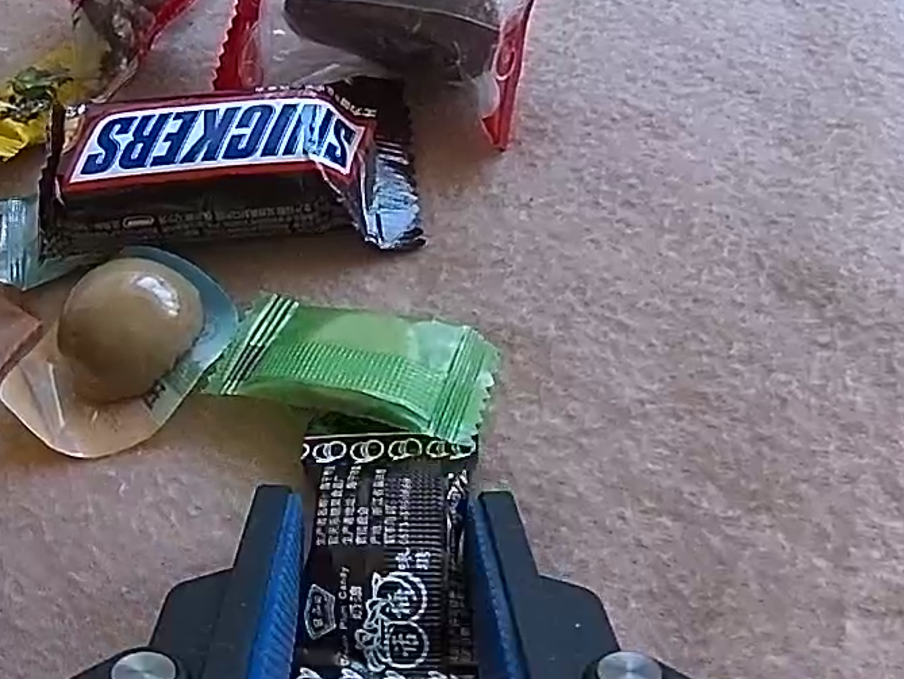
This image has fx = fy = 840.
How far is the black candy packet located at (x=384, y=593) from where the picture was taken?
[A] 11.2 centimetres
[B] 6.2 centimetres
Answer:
A
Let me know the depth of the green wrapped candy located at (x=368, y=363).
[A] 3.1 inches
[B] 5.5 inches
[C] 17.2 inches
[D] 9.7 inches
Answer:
B
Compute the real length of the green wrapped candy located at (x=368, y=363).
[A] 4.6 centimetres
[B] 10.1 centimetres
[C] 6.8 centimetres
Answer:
A
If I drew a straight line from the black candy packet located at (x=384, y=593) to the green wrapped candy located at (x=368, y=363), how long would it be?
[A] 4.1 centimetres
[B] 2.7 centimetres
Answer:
A
